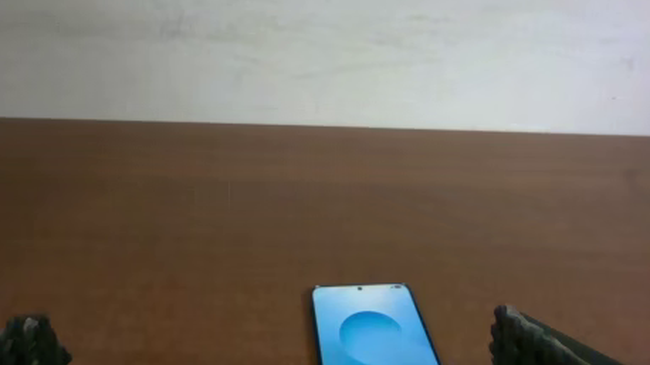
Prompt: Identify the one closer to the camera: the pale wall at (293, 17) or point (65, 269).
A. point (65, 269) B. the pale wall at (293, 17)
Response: A.

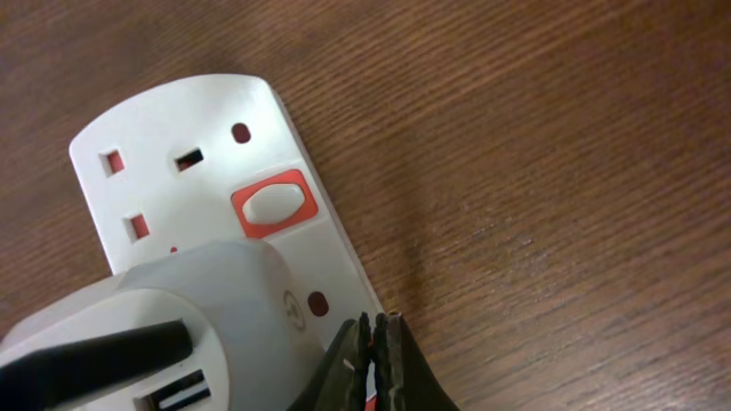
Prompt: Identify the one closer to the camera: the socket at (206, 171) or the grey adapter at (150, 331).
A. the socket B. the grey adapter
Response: B.

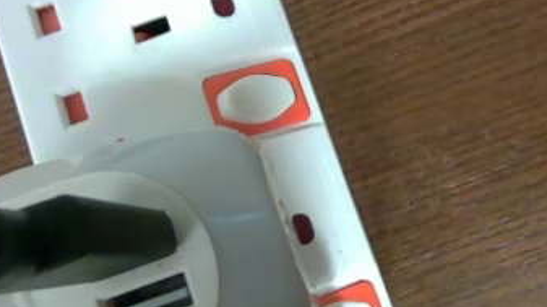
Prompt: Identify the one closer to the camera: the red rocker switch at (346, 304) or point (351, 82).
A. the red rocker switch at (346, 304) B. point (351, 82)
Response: A.

